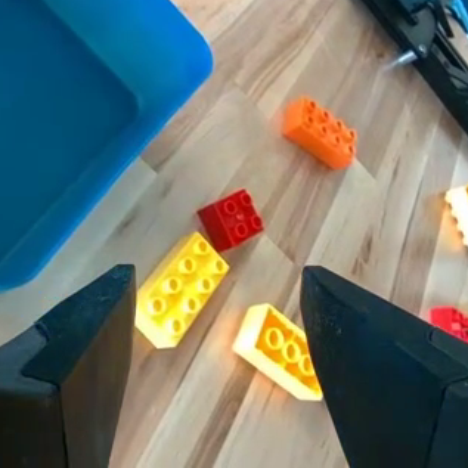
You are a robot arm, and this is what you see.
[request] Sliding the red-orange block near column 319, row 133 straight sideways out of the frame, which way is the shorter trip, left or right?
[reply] right
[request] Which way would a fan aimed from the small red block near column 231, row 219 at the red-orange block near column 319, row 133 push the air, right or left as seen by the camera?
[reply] right
